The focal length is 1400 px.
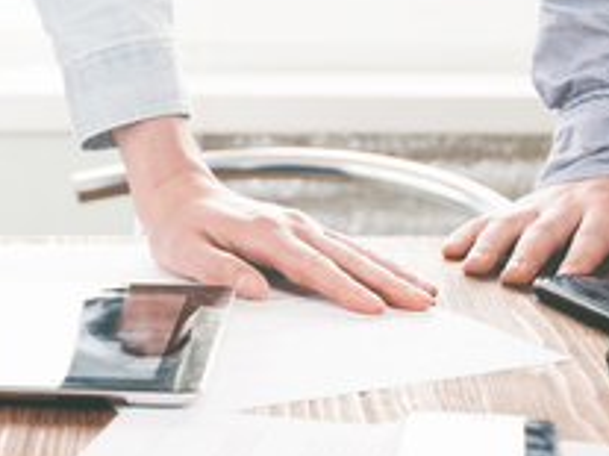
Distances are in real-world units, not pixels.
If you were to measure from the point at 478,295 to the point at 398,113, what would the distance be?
1128 mm

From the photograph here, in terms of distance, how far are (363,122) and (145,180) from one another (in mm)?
1007

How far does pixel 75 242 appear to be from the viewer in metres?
1.05

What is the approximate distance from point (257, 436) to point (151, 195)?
0.42 meters

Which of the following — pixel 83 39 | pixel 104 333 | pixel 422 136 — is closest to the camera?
pixel 104 333

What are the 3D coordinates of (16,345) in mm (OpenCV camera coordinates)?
(-155, 63, 742)

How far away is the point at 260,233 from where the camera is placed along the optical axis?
93 cm

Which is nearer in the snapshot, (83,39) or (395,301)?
(395,301)

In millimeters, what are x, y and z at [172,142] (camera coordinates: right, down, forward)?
(-101, -65, 1062)

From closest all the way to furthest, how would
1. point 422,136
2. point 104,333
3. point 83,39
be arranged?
point 104,333 < point 83,39 < point 422,136

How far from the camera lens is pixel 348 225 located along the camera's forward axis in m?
2.07

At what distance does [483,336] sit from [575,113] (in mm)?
404

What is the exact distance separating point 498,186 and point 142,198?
111cm

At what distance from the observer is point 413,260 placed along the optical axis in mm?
1017

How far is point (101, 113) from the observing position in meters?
1.06

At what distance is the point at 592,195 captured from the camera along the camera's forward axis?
41.2 inches

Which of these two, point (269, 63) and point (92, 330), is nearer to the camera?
point (92, 330)

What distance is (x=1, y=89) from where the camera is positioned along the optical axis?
2.05m

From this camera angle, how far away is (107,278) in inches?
36.6

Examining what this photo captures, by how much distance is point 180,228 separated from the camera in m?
0.96

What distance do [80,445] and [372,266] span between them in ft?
1.05

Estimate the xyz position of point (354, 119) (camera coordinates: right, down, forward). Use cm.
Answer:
(7, -16, 203)
